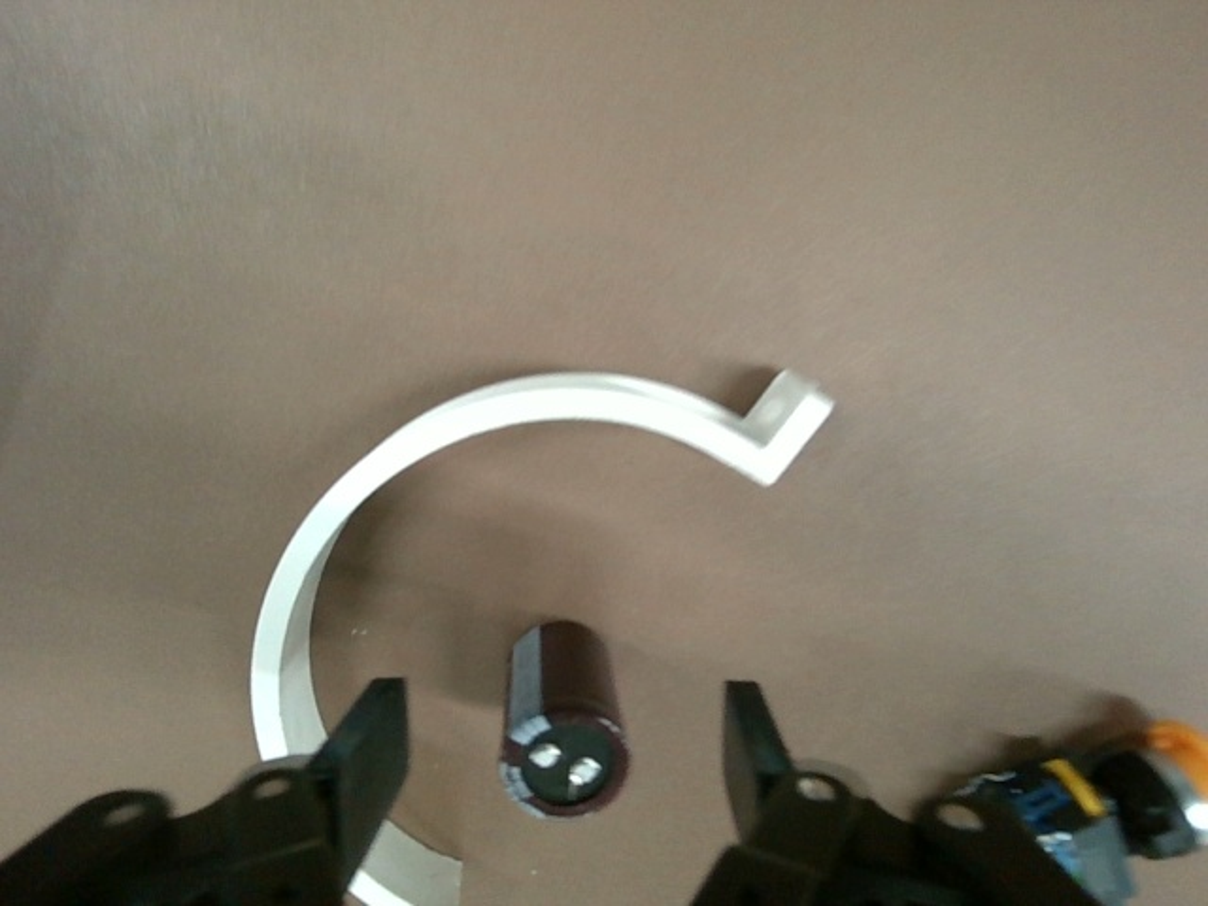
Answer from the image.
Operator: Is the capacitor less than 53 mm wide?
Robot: Yep
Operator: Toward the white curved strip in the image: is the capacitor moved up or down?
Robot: Up
